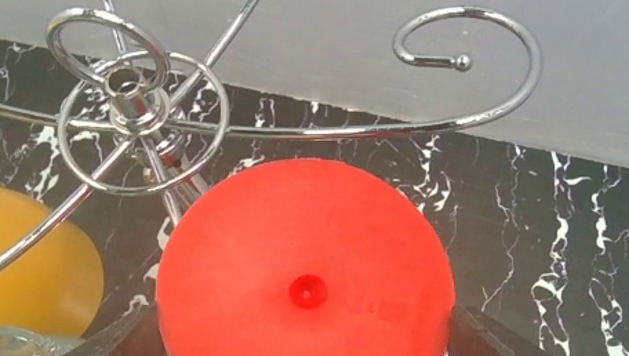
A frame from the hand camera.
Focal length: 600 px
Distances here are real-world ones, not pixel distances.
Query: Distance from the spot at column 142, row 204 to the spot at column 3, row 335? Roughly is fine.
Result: 398mm
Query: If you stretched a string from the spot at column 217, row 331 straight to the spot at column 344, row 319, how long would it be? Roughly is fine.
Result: 31mm
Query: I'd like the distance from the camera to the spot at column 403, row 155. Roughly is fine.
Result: 557mm
